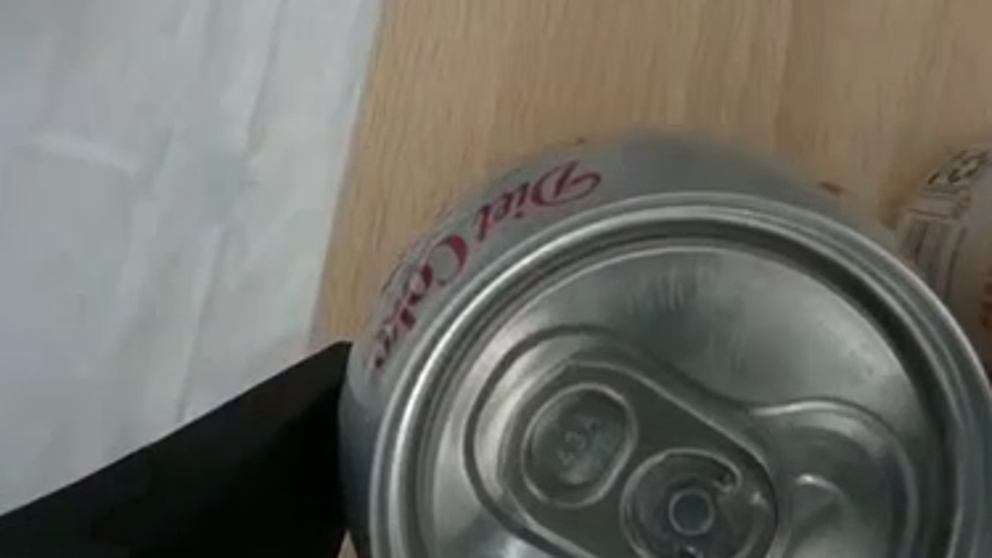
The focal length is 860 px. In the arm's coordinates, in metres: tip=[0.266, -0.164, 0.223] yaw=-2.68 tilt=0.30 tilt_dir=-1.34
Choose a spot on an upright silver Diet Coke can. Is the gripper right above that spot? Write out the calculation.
Upright silver Diet Coke can: pixel (675, 437)
Spot straight below the gripper: (623, 377)
Offset right in the picture ≈ 0.000 m
Offset up in the picture ≈ 0.001 m
Picture right, in the arm's axes = (cos(yaw), sin(yaw)) = (cos(-2.68), sin(-2.68)) = (-0.895, -0.445)
Picture up, in the arm's axes = (-sin(yaw), cos(yaw)) = (0.445, -0.895)
Move = offset right × picture right + offset up × picture up = 0.000 × (-0.895, -0.445) + 0.001 × (0.445, -0.895) = (0.000, -0.001) m
Goal = tip + move = (0.266, -0.164) + (0.000, -0.001) = (0.266, -0.165) m
Length of the move = √(0.000² + (-0.001)²) = 0.001 m
Lined up (within 0.02 m)? 0.001 < 0.02, so yes
